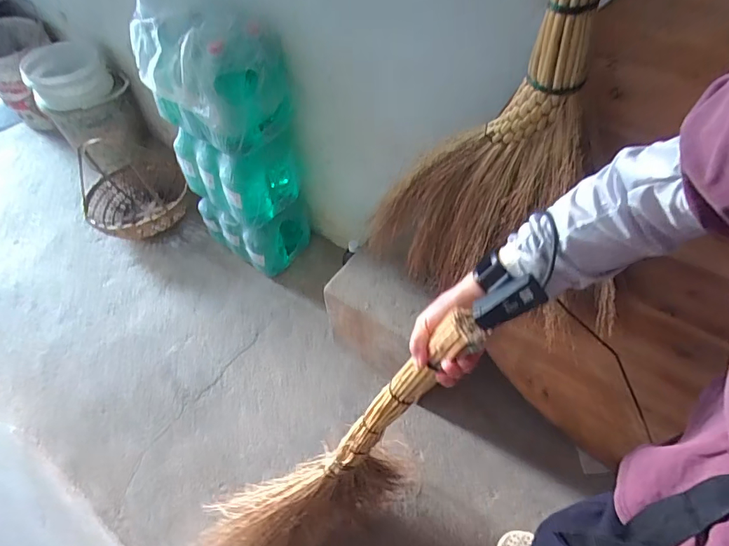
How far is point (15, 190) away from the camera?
1.708 metres

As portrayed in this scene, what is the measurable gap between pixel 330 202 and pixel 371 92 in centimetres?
47.5

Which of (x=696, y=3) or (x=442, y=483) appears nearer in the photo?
(x=696, y=3)

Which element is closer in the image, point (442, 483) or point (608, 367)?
point (608, 367)

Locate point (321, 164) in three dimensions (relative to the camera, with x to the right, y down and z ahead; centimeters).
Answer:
(-12.8, -32.6, 128.8)

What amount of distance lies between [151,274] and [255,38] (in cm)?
90.9

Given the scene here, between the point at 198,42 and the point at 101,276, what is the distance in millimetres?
938

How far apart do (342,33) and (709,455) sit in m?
0.804

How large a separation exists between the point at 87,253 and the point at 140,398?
630 mm

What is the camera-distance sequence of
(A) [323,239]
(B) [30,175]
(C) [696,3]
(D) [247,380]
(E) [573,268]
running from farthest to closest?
(B) [30,175]
(A) [323,239]
(D) [247,380]
(C) [696,3]
(E) [573,268]

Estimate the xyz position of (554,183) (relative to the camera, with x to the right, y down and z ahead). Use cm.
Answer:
(28.2, -13.4, 63.7)

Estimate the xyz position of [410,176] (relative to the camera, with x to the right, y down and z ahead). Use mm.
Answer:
(87, -184, 814)

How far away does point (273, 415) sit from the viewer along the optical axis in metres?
1.216

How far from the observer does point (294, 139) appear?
119.5 cm

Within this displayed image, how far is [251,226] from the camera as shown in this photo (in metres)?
1.304

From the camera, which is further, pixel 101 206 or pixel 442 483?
pixel 101 206

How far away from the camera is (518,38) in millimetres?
893

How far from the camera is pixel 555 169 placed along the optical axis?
0.622 metres

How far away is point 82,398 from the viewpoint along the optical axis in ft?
4.049

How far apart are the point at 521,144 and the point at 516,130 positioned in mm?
23

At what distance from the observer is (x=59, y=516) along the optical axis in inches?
35.45

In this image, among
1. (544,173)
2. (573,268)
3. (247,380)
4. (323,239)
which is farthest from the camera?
(323,239)

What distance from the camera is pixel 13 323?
1.380 metres
